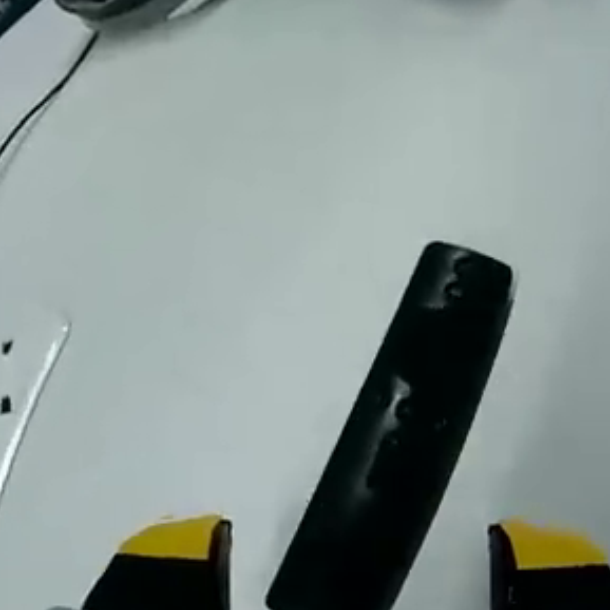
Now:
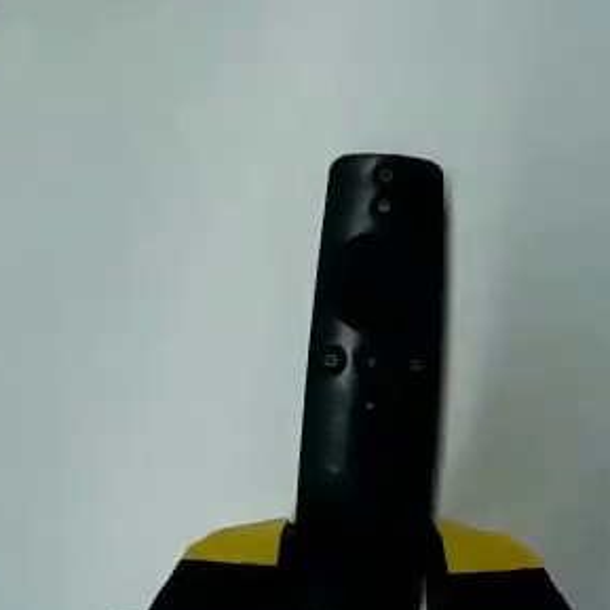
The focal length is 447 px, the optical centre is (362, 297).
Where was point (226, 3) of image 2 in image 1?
[518, 123]
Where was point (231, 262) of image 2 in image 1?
[571, 386]
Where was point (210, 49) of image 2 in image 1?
[517, 170]
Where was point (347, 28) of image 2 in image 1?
out of view
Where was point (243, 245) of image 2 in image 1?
[581, 372]
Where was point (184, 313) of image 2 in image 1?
[530, 427]
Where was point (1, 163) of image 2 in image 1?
[265, 221]
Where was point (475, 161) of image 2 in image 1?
out of view
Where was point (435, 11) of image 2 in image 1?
out of view
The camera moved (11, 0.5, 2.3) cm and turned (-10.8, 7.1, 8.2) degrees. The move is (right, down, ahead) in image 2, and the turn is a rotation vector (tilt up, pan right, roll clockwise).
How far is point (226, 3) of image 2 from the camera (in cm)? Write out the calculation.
Same point in image 1: (518, 123)
Lens distortion: too large to triangulate
Depth ≈ 18.2 cm
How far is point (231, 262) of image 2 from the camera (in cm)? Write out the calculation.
Same point in image 1: (571, 386)
Lens distortion: too large to triangulate
Depth ≈ 15.0 cm
